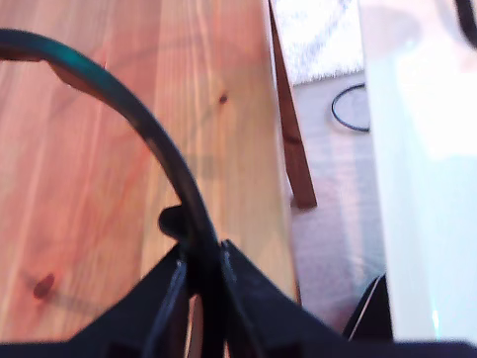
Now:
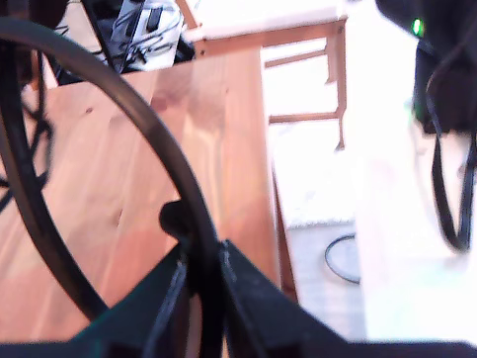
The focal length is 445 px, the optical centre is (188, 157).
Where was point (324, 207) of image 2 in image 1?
[330, 59]
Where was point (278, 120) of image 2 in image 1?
out of view
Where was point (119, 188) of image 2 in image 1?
[100, 39]
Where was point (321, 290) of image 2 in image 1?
[327, 142]
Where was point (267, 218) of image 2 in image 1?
[263, 48]
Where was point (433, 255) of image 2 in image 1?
[450, 59]
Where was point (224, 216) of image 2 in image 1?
[216, 56]
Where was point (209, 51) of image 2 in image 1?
out of view
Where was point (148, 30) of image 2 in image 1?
out of view
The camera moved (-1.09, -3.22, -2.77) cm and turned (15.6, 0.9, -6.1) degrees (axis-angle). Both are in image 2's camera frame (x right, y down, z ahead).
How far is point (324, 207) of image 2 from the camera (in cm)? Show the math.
In image 1: (330, 59)
Lens distortion: small
Corrected for the turn = (330, 59) rotated by (-15.6, -0.9, 6.1) degrees = (323, 197)
Disparity in y = 197 − 207 = -10 px
Pixels from centre = 197 − 157 = 40 px
Depth = (focal length × move down − pixels from centre × move ahead) / disparity = (445 × (-3.22) − 40 × (-2.77)) / (-10) = (-1432.9 − (-110.8)) / (-10) = -1322.1 / (-10) = 132.2 cm
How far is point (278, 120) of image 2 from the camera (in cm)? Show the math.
In image 1: out of view, so can't triangulate
Depth by eye ≈ 156.5 cm
